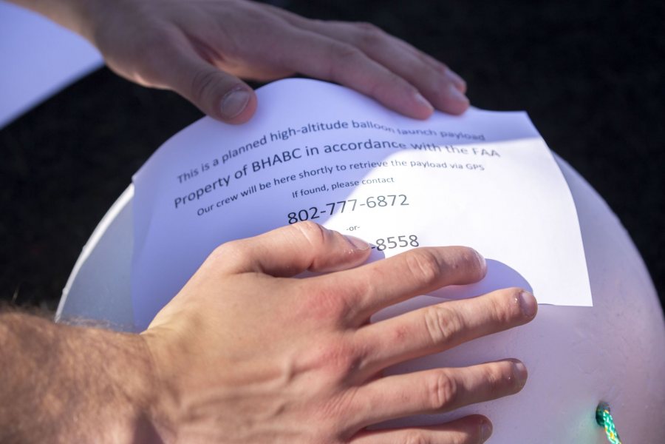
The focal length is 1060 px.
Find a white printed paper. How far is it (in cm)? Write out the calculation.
Location: (360, 190)
Edges: (135, 183), (571, 197)
Apparent span = sqrt((571 - 135)^2 + (197 - 183)^2) = 436 px
Physical span: about 20.0 cm
Distance = focal length * physical span / apparent span = 1060 * 20.0 / 436 = 48.6 cm
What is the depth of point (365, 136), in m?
0.498
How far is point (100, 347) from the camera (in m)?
0.417
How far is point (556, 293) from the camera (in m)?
0.448
